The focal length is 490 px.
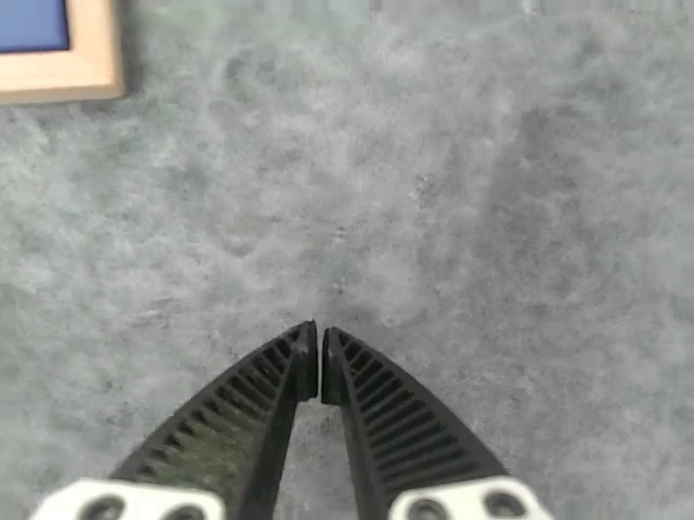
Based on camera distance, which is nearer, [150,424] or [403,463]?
[403,463]

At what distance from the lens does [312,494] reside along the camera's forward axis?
5.18 inches

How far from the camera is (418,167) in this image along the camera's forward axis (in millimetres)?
145

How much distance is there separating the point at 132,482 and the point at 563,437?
121 mm

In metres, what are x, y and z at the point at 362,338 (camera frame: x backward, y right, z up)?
(-0.139, 0.006, -0.024)

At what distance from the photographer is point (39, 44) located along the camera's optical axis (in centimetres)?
12.2

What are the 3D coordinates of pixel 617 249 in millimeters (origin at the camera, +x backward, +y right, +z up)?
(-152, 85, 1)

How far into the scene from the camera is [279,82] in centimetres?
14.2

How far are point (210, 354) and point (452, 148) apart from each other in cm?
9.1

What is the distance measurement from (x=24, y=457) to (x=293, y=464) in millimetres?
67

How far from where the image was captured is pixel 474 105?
15.0 centimetres

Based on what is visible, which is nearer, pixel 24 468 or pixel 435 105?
pixel 24 468

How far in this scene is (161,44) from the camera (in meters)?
0.138

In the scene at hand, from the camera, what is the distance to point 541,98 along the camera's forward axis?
0.501ft

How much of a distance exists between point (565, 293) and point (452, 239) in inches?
1.51

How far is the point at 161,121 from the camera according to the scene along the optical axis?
13.6cm

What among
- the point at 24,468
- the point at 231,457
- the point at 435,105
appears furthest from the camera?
the point at 435,105

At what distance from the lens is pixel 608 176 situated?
154 mm

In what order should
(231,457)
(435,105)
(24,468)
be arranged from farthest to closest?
1. (435,105)
2. (24,468)
3. (231,457)

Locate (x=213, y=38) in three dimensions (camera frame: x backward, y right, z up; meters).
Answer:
(-0.140, -0.036, 0.061)

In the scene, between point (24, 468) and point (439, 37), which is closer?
point (24, 468)

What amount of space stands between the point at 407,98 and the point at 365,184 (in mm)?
29

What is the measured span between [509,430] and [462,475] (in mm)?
72
